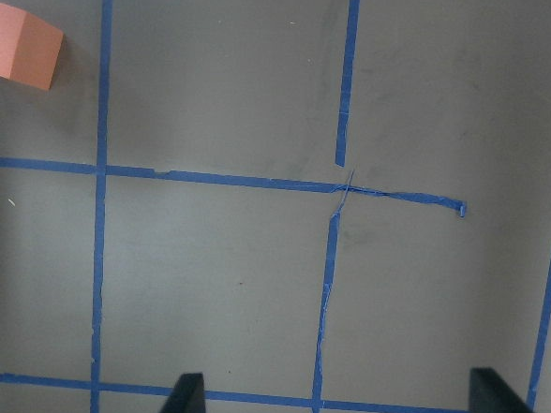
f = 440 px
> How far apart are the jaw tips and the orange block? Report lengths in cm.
About 41.0 centimetres
